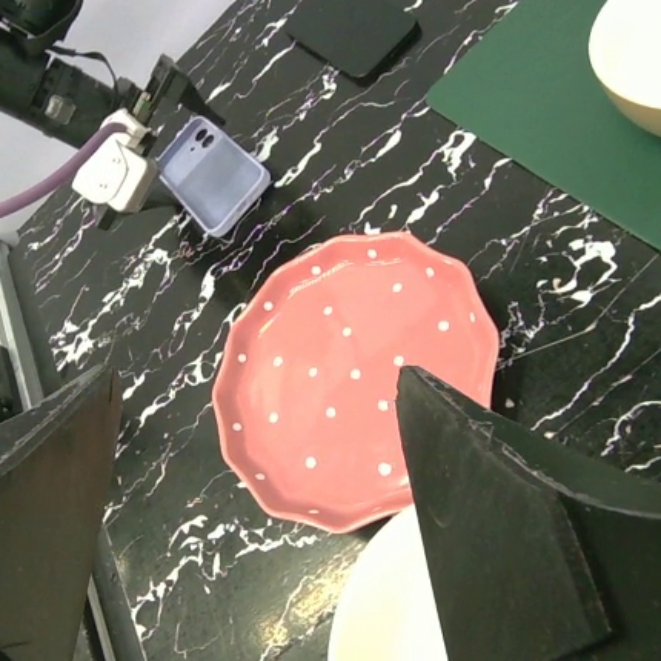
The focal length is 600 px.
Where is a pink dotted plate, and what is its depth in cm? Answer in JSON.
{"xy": [366, 306], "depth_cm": 40.6}
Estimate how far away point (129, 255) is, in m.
0.596
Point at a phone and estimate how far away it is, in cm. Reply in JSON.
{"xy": [345, 23], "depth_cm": 55.4}
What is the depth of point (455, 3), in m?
0.493
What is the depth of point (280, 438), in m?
0.400
